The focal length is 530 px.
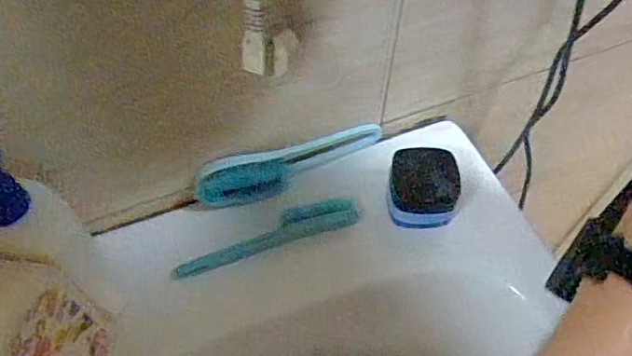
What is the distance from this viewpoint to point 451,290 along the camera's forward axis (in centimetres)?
48.7

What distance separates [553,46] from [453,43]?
0.139 meters

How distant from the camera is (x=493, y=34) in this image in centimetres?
52.0

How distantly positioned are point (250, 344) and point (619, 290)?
299 mm

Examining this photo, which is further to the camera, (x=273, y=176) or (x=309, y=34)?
(x=273, y=176)

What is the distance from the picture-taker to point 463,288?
0.486 m

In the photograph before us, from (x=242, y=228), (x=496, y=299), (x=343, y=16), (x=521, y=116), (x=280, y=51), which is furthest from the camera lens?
(x=521, y=116)

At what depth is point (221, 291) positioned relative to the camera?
47.3cm

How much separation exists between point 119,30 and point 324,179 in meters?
0.243

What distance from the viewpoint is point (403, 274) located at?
0.487 metres

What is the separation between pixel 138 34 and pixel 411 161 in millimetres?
262

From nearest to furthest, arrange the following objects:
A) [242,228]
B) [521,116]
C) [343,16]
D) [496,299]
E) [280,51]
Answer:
[280,51] < [343,16] < [496,299] < [242,228] < [521,116]

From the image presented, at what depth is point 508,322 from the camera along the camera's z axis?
1.564ft

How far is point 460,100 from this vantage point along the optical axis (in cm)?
58.0

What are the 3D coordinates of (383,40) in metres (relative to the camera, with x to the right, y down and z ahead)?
(0.060, -0.122, 0.468)

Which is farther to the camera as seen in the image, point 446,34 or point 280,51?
point 446,34

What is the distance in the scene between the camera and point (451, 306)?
486 millimetres

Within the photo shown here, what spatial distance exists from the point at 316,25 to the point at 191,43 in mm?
102

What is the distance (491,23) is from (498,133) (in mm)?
192

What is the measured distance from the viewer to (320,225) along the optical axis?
50.0 cm

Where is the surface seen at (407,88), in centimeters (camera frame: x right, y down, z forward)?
(9.3, -9.1, 53.3)

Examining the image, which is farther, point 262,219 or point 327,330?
point 262,219

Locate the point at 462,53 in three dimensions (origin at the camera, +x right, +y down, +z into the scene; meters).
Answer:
(0.146, -0.124, 0.524)
